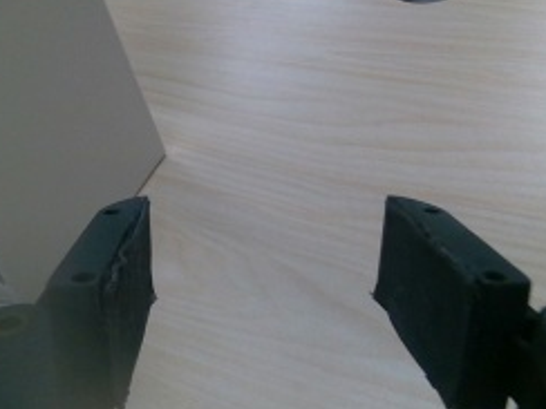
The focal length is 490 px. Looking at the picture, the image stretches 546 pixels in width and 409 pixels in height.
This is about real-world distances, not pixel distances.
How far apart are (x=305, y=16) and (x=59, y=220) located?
23.9cm

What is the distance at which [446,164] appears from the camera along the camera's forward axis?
0.846 ft

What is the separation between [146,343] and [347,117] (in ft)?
0.55

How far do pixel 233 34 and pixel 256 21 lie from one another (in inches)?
0.85

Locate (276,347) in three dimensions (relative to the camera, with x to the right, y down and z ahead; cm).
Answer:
(0.1, 6.1, 20.9)

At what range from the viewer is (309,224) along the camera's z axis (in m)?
0.25

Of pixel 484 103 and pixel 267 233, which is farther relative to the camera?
pixel 484 103

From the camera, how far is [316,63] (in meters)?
0.33

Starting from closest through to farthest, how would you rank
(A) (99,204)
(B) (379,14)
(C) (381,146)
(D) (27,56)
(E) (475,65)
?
(D) (27,56), (A) (99,204), (C) (381,146), (E) (475,65), (B) (379,14)

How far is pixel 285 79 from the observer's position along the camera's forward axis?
1.048 ft

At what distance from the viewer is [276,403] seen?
7.67 inches

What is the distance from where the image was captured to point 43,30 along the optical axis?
7.35 inches

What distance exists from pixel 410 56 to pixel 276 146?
0.356ft

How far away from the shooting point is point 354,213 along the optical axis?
24.6 centimetres

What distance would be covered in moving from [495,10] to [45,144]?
0.29m

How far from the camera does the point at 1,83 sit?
0.17m

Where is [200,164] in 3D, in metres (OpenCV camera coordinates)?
(-0.043, -0.024, 0.282)

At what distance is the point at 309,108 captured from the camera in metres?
0.30

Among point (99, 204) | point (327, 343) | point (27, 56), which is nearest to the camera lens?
point (27, 56)

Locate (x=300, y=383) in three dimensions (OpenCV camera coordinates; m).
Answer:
(0.011, 0.072, 0.198)

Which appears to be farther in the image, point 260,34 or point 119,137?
point 260,34

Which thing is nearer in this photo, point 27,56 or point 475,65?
point 27,56

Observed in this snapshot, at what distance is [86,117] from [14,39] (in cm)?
5.2
